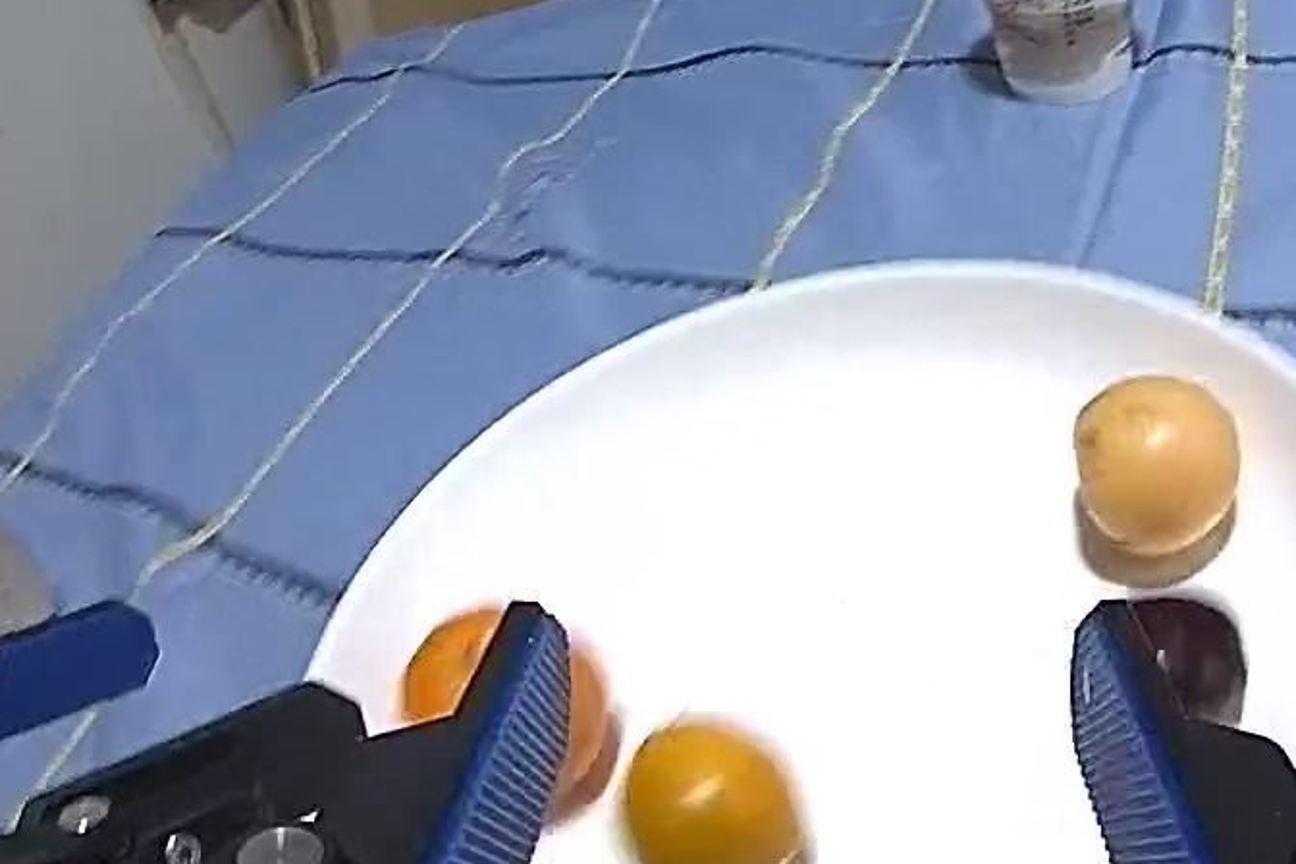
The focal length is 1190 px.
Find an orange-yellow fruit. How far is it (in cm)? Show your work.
Location: (1156, 446)
Endpoints: (1157, 377), (1157, 554)
Size in pixels = 554 - 377 = 177 px
Actual size ≈ 3.9 cm
Depth = focal length × actual size / size in pixels = 1190 × 3.9 / 177 = 26.2 cm
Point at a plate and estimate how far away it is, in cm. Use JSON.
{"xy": [801, 515], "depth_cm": 30.9}
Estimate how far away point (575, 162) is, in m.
0.515
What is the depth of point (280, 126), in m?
0.653
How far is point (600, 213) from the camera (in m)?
0.474
